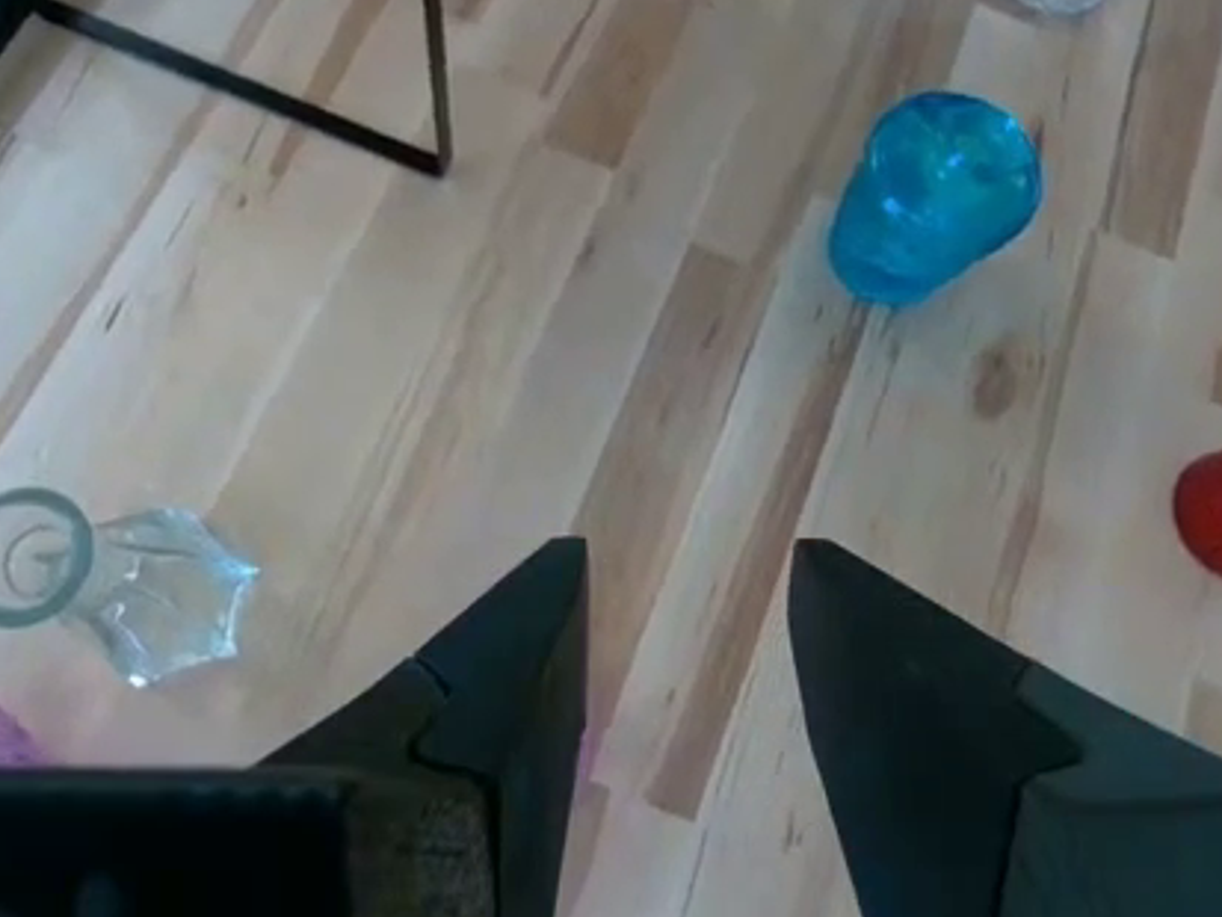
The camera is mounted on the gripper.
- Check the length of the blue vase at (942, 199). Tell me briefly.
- Roughly 0.098 m.
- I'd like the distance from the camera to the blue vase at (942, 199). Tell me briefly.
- Somewhere near 0.365 m.
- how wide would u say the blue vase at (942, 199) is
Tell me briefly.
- 0.067 m, roughly.
